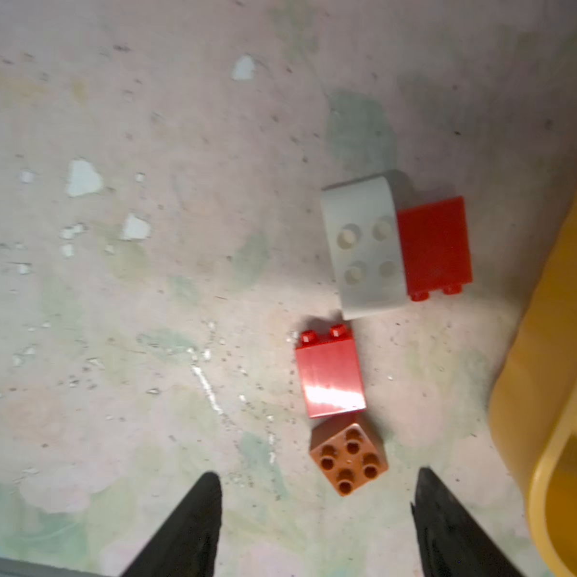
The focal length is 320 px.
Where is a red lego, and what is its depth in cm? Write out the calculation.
Pixel: (325, 353)
Opposite edges: (323, 335), (337, 413)
Span in pixels = √((337 − 323)² + (413 − 335)²) = 79 px
Real span ≈ 3.9 cm
Distance = focal length × real span ÷ span in pixels = 320 × 3.9 ÷ 79 = 15.8 cm
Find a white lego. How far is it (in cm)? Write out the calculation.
Pixel: (360, 217)
Opposite edges: (330, 255), (399, 241)
Span in pixels = √((399 − 330)² + (255 − 241)²) = 70 px
Real span ≈ 3.2 cm
Distance = focal length × real span ÷ span in pixels = 320 × 3.2 ÷ 70 = 14.6 cm
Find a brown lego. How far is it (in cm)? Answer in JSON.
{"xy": [348, 451], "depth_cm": 16.6}
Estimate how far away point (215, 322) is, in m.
0.182
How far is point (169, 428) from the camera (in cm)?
19.8
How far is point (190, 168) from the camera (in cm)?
16.6
